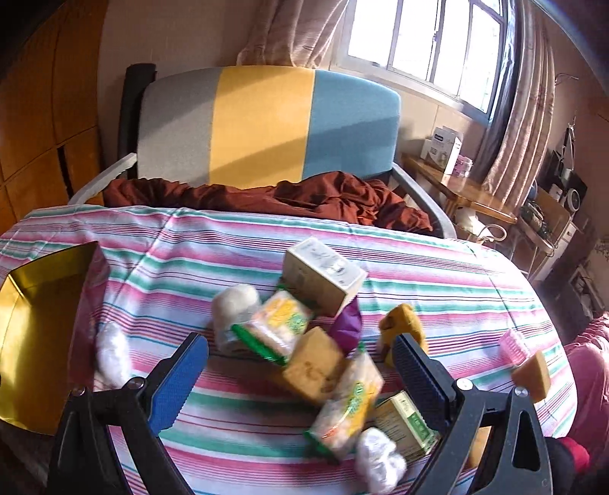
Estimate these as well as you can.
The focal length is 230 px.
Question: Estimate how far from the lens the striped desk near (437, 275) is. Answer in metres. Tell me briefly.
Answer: Depth: 0.385 metres.

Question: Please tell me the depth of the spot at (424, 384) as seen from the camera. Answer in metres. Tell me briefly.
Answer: 0.073 metres, roughly.

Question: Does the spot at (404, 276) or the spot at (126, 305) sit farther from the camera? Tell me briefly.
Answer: That would be the spot at (404, 276).

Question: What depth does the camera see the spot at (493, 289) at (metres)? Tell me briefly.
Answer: That's 0.381 metres.

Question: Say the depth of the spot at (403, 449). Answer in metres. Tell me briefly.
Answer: It's 0.149 metres away.

